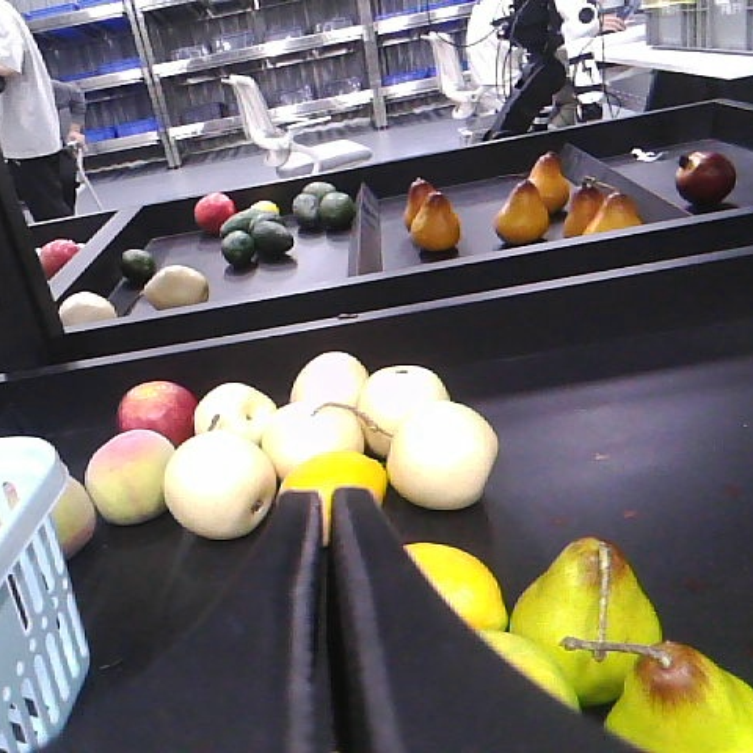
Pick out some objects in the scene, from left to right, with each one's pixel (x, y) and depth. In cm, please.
1. dark red apple: [167, 408], 72.0 cm
2. dark red apple: [212, 210], 149.2 cm
3. pale yellow round fruit: [217, 483], 57.8 cm
4. pale yellow round fruit: [297, 432], 62.3 cm
5. pale yellow round fruit: [322, 474], 56.3 cm
6. pale yellow round fruit: [339, 377], 69.6 cm
7. pale yellow round fruit: [388, 396], 64.7 cm
8. pale yellow round fruit: [443, 455], 55.7 cm
9. pale yellow round fruit: [465, 582], 43.7 cm
10. green pear: [590, 590], 38.9 cm
11. dark red apple: [703, 178], 109.4 cm

